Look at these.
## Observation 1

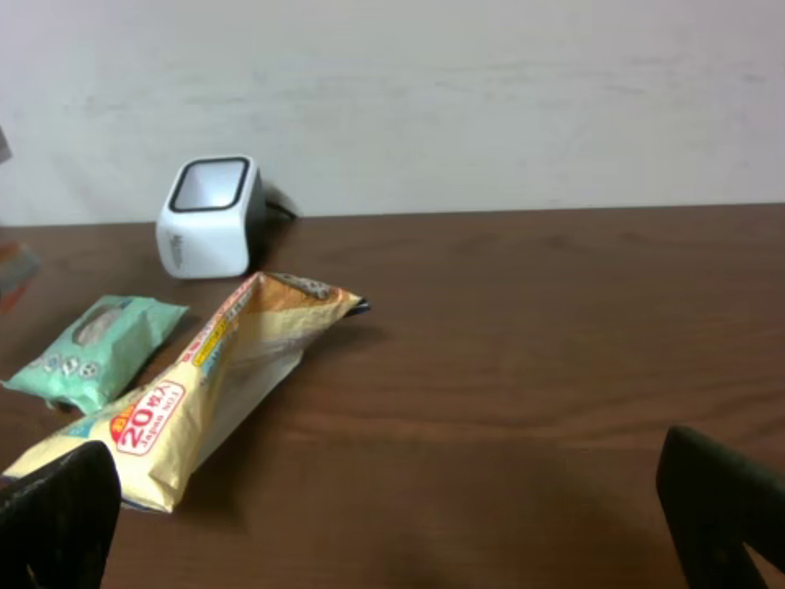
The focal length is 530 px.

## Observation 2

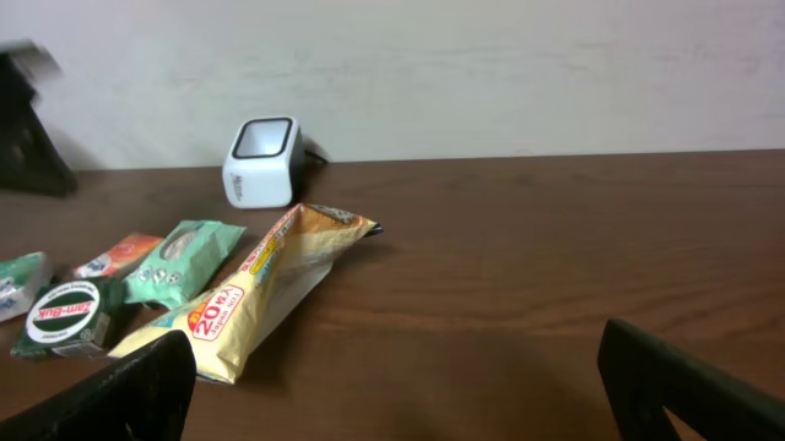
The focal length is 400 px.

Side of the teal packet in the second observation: left.
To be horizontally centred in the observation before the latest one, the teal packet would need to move right.
